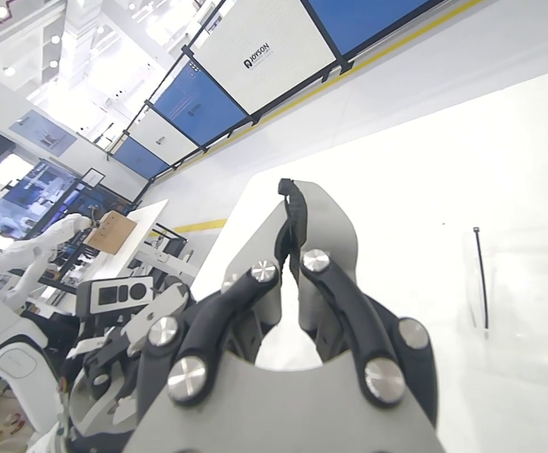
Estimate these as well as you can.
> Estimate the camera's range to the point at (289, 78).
about 8.3 ft
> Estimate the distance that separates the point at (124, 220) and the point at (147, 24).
about 14.6 ft
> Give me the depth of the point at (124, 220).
about 5.6 ft
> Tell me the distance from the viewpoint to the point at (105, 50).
about 14.4 ft
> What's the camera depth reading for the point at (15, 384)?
about 4.9 ft
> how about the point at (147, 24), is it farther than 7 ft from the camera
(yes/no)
yes
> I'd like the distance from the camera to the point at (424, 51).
about 5.1 ft
